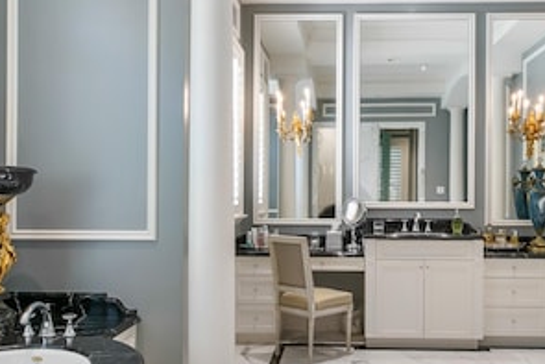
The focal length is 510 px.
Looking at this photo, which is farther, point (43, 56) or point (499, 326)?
point (499, 326)

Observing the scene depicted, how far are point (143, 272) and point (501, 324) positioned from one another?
2706mm

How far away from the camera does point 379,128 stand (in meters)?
4.48

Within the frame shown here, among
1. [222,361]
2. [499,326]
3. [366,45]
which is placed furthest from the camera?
[366,45]

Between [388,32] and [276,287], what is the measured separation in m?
2.43

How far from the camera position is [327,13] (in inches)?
179

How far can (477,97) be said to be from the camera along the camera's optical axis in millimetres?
4332

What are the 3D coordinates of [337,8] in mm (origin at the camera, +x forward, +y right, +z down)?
(4528, 595, -1515)

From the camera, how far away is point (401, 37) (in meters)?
4.51

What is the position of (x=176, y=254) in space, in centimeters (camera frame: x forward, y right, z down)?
(294, -52, 41)

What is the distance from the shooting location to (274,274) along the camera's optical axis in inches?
149

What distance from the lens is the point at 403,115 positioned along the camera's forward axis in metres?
4.45

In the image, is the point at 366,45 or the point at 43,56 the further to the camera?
the point at 366,45

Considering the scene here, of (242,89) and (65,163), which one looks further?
(242,89)

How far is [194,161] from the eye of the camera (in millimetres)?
2630

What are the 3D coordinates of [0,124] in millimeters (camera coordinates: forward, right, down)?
(3060, -1486, -310)

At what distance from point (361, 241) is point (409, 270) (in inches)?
23.0

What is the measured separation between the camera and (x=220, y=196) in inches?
104

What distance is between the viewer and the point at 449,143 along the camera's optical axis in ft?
14.3

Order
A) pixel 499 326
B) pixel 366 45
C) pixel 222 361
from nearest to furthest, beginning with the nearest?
pixel 222 361, pixel 499 326, pixel 366 45

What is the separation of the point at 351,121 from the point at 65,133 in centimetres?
239

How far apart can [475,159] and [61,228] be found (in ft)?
10.7

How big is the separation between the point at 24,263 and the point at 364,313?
237 centimetres
